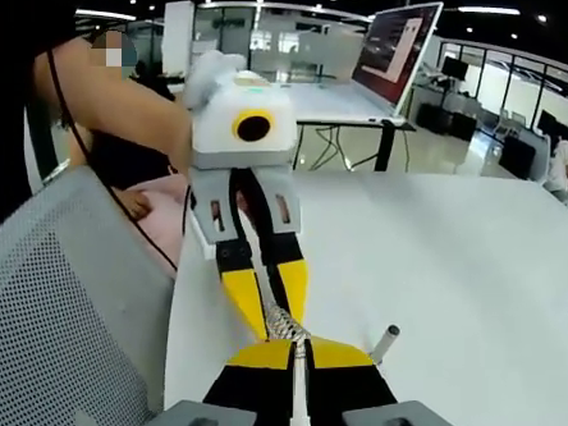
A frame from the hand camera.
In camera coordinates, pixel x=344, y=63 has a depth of 4671 mm.
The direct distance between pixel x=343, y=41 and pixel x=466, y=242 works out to 5425 mm.
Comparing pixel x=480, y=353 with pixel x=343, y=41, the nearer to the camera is pixel x=480, y=353.
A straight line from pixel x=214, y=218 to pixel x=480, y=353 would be 321 mm long.
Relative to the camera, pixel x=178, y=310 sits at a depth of 273 mm.
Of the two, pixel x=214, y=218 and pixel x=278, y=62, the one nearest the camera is pixel x=214, y=218.
